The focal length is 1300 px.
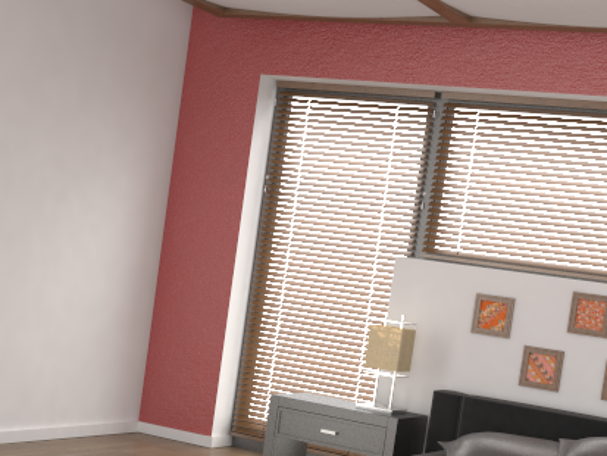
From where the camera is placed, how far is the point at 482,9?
6120 millimetres

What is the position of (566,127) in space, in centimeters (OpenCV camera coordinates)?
(133, -50, 671)

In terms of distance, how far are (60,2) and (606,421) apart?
332 centimetres

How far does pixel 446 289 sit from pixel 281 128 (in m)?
1.50

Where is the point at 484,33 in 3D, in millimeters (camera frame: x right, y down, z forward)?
(917, -981, 6763)

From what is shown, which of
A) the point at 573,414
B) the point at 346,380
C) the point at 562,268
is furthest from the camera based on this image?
the point at 346,380

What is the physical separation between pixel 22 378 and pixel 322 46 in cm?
240

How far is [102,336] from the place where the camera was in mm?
7101

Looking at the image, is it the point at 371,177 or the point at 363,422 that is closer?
the point at 363,422

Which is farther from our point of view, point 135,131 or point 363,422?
point 135,131

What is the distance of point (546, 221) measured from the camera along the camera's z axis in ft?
22.0

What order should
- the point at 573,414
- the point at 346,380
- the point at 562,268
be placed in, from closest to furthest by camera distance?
the point at 573,414, the point at 562,268, the point at 346,380

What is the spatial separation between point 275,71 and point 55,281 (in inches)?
67.1

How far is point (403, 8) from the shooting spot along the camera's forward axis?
6.36 meters

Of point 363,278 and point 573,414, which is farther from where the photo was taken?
point 363,278

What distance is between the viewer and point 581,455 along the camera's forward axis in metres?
5.46

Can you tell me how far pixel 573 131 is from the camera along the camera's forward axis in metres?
6.75

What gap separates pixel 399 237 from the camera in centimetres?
708

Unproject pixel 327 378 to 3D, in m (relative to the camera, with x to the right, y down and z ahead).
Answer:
(0.13, 0.83, 7.17)

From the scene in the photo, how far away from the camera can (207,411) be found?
7298 mm

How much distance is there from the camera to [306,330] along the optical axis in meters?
7.26

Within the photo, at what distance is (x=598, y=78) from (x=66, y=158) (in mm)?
2676

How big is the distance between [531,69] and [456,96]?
0.48m
